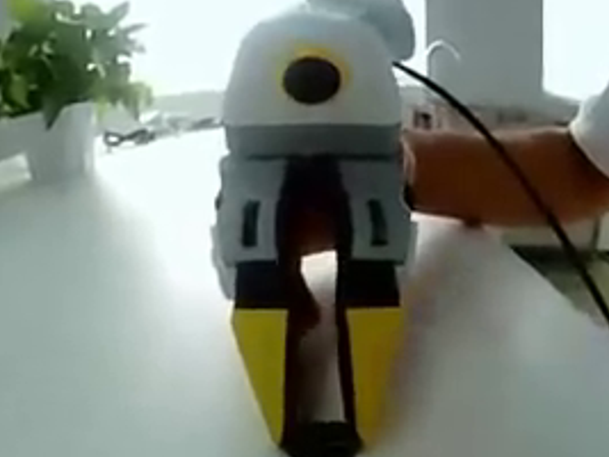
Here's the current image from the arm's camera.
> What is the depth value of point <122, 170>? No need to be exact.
About 0.76 m.
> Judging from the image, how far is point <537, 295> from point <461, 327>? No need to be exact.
About 0.07 m.
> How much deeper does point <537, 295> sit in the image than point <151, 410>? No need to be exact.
About 0.09 m.
